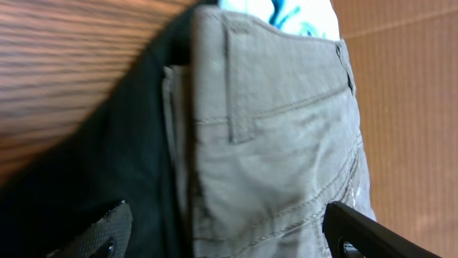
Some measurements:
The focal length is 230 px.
### To slide the black garment @ column 107, row 167 away from the centre of the photo, which side of it should I push, right or left?
A: right
B: left
A

### If the left and right halves of the photo were swapped, would the part of the black garment @ column 107, row 167 end up in the right half?
A: yes
B: no
A

